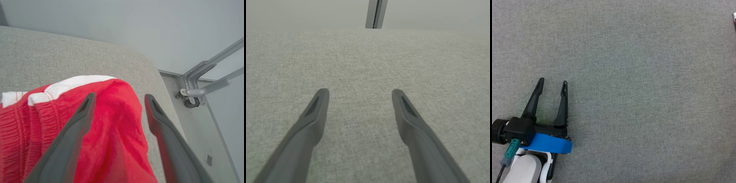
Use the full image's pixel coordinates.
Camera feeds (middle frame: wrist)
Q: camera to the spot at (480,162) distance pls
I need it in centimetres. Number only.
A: 11
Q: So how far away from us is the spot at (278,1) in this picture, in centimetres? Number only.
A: 46
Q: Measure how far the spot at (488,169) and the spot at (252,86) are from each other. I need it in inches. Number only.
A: 7
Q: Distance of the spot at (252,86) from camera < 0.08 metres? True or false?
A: False
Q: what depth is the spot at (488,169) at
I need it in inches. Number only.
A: 4
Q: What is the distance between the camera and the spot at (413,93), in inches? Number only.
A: 6
